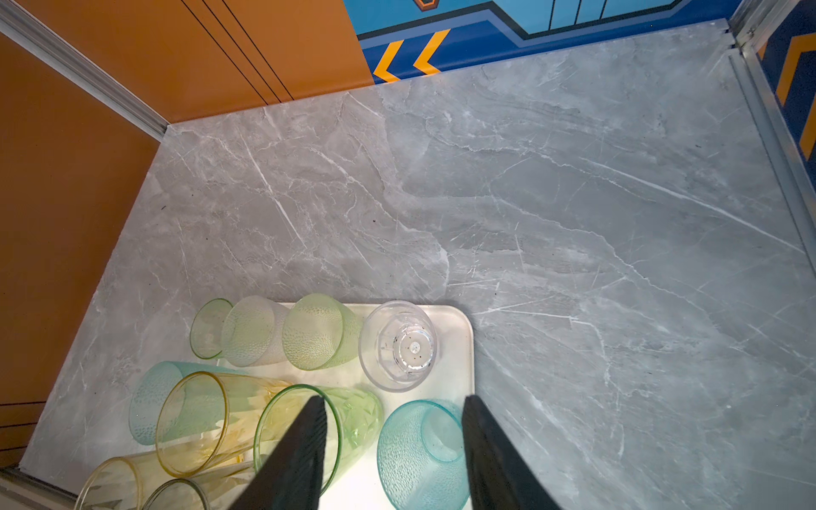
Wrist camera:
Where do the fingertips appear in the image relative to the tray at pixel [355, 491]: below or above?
Above.
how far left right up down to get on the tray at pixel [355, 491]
Left by 4.8 cm; down by 30.5 cm.
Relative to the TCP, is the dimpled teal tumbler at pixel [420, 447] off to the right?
Yes.
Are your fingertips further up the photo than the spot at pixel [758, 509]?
Yes.
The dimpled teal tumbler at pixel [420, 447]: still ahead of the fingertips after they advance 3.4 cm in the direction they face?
Yes.
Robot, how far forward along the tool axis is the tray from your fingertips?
11.8 cm.
